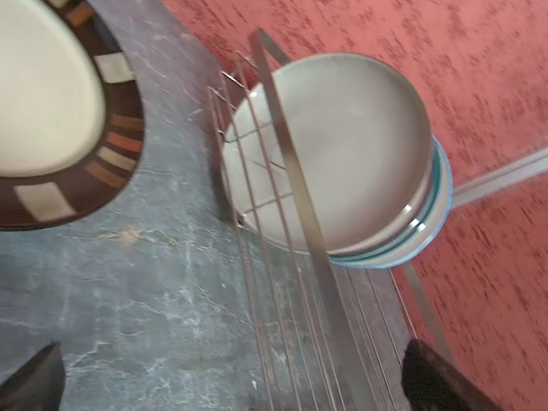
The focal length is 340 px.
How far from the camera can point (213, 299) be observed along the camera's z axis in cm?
30.5

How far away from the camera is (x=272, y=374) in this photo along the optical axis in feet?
1.11

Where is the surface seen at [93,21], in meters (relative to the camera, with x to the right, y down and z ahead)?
(-0.155, -0.147, 0.263)

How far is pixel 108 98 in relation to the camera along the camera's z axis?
256 mm

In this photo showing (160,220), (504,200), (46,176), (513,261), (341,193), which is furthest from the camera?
(504,200)

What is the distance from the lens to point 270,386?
12.92 inches

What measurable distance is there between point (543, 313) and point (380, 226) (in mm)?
655

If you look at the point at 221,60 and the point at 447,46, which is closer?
the point at 221,60

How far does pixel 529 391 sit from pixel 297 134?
2.264 ft

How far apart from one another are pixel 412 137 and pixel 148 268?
0.25 metres

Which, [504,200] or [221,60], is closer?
[221,60]

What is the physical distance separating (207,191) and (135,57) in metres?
0.15

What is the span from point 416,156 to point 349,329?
15.7 centimetres

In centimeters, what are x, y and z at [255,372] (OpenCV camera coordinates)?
(-1.8, 13.5, 31.9)

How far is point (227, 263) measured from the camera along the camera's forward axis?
342 millimetres

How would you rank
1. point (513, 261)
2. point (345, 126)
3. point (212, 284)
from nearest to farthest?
point (212, 284), point (345, 126), point (513, 261)

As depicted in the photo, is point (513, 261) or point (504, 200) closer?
point (513, 261)

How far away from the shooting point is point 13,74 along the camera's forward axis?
0.20 metres

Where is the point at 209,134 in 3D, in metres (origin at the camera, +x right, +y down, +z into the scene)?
(-0.081, -0.083, 0.411)

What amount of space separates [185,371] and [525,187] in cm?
89.0

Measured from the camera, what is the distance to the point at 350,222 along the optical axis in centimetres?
32.1

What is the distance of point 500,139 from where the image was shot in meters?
0.80

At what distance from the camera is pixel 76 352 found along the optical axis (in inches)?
7.45
